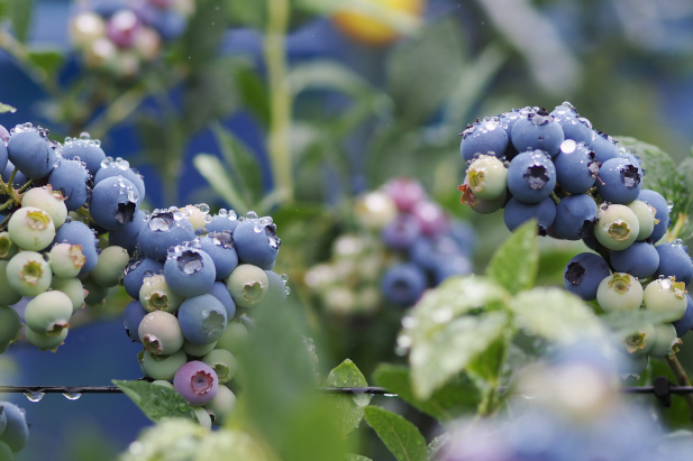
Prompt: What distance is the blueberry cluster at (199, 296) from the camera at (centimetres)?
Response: 32.6 centimetres

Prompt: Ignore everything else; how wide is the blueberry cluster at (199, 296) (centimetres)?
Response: 4.2 centimetres

